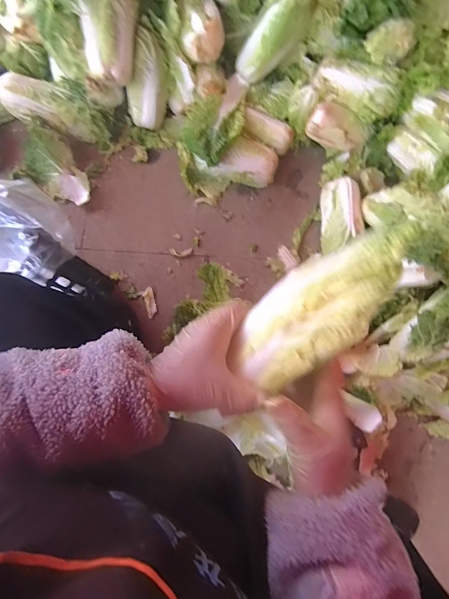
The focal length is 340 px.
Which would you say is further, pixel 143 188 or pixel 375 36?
pixel 143 188

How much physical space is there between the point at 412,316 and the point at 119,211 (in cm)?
69.9

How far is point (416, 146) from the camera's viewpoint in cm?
70.8

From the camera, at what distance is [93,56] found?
685 millimetres

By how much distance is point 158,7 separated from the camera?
71.4 cm

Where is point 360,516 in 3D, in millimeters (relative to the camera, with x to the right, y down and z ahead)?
(94, 150, 235)

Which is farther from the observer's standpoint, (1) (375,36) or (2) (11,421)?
(1) (375,36)

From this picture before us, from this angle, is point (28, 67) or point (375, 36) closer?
point (375, 36)

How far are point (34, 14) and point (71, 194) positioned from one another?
1.162 ft

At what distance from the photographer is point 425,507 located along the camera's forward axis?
2.272ft

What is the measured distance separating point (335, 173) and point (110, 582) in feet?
2.623

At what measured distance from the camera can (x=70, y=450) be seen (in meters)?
0.255

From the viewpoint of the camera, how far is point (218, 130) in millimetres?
718

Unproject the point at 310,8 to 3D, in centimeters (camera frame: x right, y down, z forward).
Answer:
(16.7, -56.5, 65.7)

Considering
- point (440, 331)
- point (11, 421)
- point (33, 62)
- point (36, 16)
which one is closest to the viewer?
point (11, 421)

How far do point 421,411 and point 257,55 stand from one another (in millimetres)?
823

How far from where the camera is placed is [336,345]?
26.0 centimetres

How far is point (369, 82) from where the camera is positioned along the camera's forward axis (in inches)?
26.63

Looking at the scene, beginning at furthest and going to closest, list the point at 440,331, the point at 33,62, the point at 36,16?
the point at 33,62, the point at 36,16, the point at 440,331

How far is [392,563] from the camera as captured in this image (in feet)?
0.764

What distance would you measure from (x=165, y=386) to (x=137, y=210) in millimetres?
654

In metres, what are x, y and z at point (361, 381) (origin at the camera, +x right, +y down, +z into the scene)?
(0.283, 0.170, 0.699)

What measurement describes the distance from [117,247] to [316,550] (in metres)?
0.731
